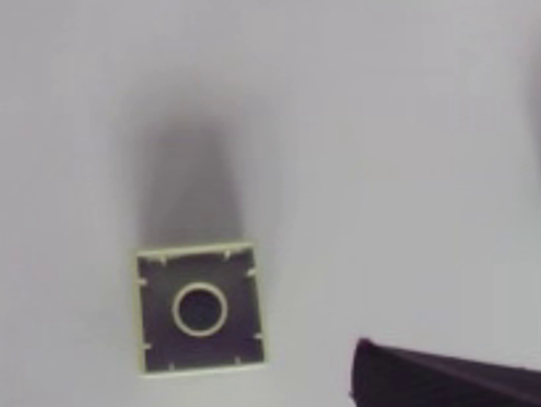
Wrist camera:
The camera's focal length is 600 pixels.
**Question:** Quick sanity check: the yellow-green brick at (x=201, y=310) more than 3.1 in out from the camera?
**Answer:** yes

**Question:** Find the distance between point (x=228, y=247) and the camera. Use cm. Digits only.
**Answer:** 14.8

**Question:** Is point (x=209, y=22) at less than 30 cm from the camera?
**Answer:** yes

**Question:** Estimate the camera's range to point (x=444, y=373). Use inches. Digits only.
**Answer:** 3.4

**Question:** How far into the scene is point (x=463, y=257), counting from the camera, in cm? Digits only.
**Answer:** 17.9

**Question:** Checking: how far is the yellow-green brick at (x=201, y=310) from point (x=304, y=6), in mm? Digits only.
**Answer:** 105

